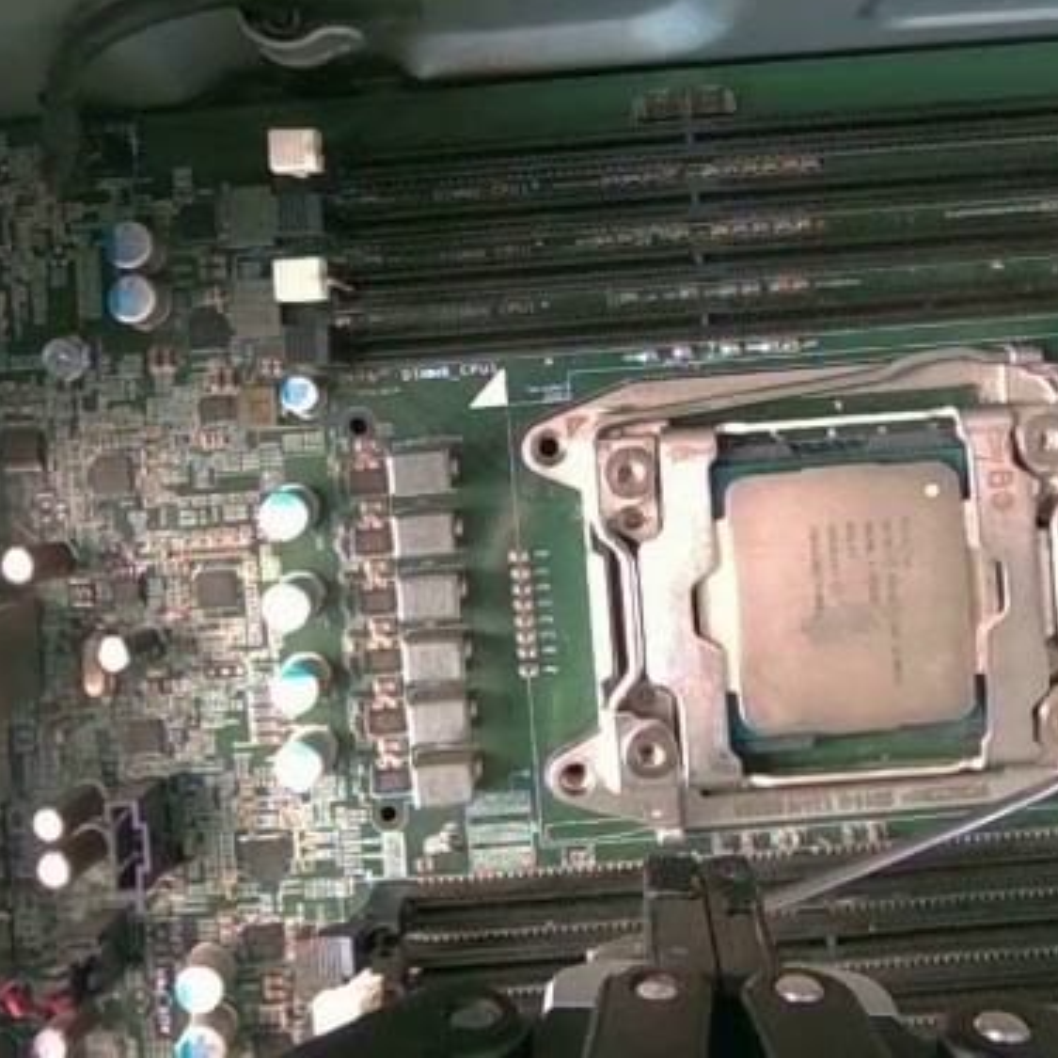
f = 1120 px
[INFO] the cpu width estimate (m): 0.043
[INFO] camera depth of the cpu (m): 0.180
